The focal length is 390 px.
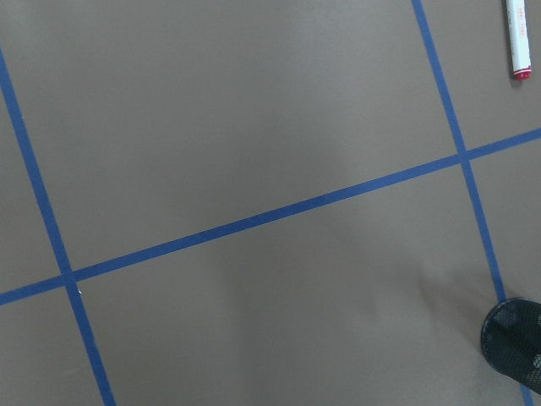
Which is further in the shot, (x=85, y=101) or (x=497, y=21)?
(x=497, y=21)

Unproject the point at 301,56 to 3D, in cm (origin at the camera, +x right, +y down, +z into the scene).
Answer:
(3.0, -14.4, 38.2)

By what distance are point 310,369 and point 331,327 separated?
0.149 ft

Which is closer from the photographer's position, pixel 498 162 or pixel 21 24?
pixel 21 24

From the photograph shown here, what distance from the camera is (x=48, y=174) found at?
0.353 meters

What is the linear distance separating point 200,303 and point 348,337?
150 mm

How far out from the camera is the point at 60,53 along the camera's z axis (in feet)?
1.160

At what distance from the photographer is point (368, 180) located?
15.40 inches

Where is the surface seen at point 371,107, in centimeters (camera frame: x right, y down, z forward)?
(10.1, -9.6, 39.1)

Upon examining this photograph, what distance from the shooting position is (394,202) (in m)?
0.394

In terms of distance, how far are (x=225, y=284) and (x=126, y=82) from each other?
20.9 centimetres

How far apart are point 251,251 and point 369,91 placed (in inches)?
7.75

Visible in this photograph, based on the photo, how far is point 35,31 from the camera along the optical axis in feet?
1.150

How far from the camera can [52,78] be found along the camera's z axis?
1.158 feet

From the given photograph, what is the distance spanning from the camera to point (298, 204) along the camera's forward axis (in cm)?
38.2

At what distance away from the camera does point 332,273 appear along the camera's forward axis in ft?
1.270

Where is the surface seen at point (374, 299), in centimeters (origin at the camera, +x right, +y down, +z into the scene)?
(10.4, 9.5, 39.2)

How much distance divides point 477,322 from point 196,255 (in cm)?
29.6

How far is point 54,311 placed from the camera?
0.356 m

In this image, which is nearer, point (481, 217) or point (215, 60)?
point (215, 60)

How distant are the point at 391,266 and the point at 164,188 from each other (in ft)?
0.774
